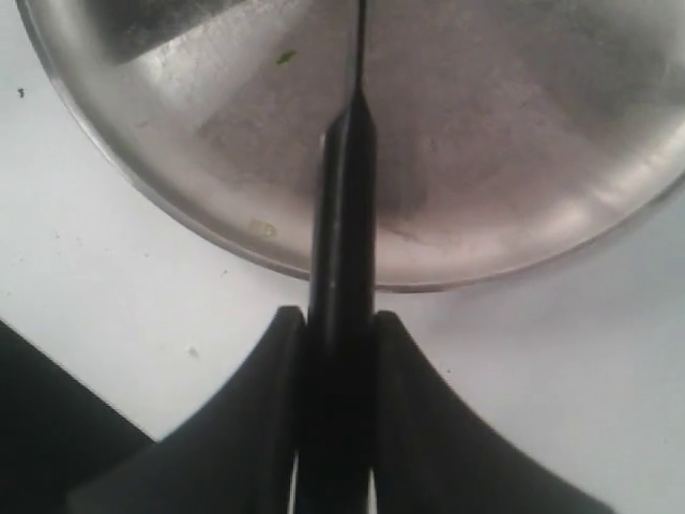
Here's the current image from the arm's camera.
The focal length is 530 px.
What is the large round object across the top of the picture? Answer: It is a shiny metal plate or tray with a raised rim.
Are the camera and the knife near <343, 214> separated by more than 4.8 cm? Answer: yes
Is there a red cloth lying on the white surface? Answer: No, there is no red cloth on the white surface.
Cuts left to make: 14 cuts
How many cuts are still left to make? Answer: 14 cuts
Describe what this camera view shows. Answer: A gripper with dark fingers is holding a long black handle with a thin metal part extending from its far end. Beyond it is a round, shiny metal plate or tray with a few small scraps on it, resting on a white surface. The lower left corner of the view is dark.
